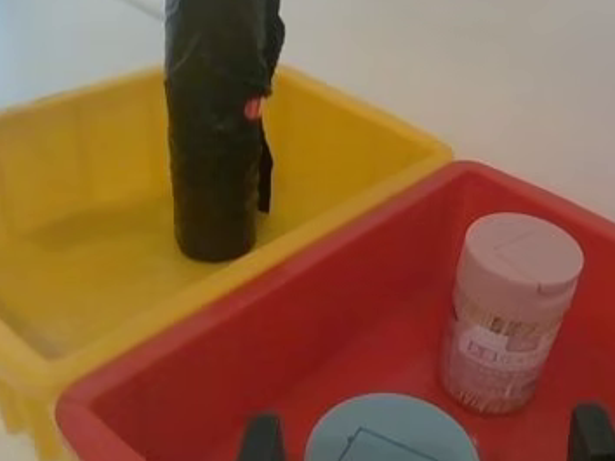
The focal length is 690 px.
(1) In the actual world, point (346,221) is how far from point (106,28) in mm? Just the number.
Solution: 432
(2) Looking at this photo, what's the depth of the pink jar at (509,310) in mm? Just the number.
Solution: 264
